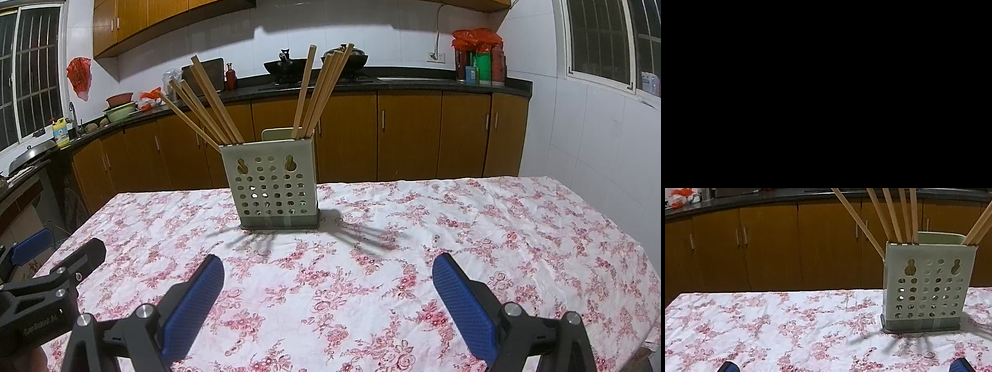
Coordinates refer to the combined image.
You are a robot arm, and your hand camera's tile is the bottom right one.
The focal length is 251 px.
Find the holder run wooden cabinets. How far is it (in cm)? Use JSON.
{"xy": [765, 246], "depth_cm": 152.5}
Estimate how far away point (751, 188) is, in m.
1.82
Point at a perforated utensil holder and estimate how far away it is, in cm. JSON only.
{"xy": [922, 290], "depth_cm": 35.2}
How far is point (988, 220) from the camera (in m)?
0.29
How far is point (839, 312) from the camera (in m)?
0.44
